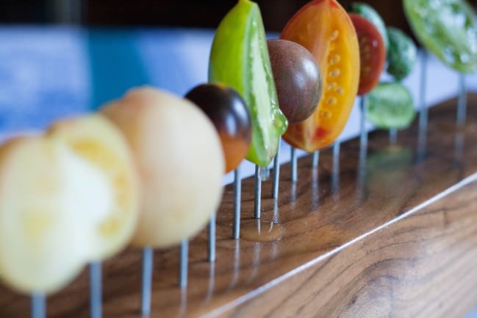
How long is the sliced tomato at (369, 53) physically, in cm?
~3 cm.
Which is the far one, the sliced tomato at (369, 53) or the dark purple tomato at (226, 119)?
The sliced tomato.
